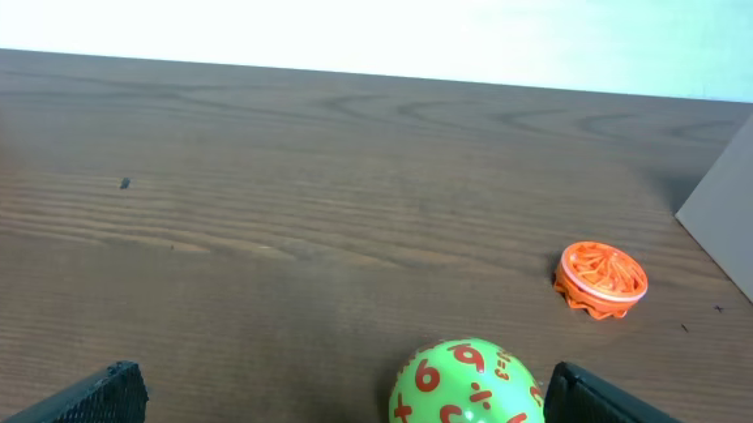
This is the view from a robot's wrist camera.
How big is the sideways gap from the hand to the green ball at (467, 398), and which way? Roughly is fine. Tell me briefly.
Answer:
Probably 5 centimeters right.
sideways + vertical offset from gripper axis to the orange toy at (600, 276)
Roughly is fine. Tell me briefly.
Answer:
It's 17 centimeters right and 7 centimeters down.
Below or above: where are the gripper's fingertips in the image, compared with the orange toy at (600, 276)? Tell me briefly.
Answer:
In the image, the gripper's fingertips are below the orange toy at (600, 276).
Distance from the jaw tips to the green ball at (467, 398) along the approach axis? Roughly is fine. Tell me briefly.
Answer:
Approx. 4 centimeters.
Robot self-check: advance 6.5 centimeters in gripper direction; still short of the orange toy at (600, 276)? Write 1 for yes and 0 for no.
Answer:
1
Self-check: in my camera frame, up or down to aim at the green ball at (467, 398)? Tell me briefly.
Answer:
Move down in the image.
